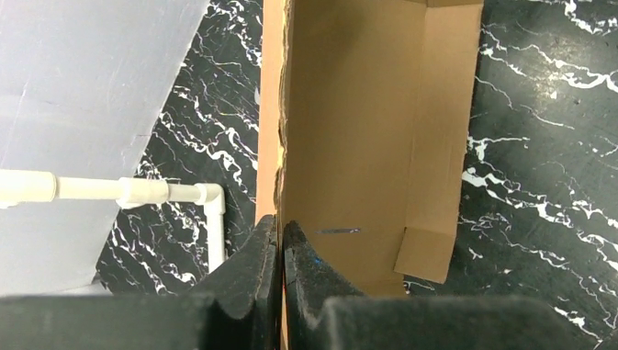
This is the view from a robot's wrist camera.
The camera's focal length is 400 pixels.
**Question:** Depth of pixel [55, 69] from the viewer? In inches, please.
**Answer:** 22.3

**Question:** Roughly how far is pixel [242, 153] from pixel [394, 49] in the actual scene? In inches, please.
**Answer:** 11.8

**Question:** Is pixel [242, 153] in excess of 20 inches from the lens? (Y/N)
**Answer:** Y

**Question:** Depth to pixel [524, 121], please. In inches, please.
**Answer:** 16.9

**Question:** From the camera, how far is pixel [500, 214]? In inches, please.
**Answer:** 17.2

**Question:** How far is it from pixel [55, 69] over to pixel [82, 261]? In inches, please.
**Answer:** 16.5

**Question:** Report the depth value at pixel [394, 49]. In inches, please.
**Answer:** 16.6

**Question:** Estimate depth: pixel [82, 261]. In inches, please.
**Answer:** 31.4

